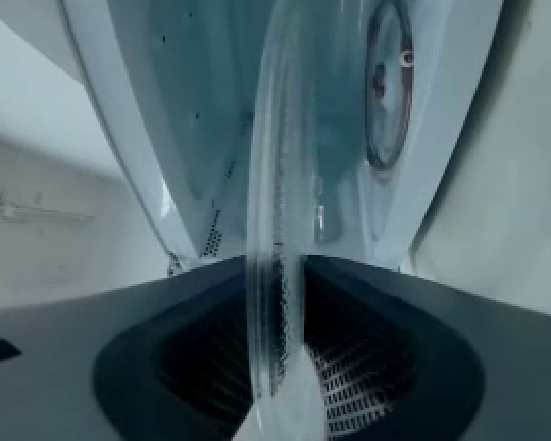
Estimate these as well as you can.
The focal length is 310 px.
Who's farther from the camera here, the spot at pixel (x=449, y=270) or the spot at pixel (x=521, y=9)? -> the spot at pixel (x=449, y=270)
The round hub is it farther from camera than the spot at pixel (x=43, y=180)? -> no
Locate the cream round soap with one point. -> cream round soap not visible
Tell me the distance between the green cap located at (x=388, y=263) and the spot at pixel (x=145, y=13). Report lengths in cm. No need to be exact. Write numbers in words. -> no green cap in view
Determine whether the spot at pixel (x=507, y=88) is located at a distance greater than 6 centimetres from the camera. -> yes
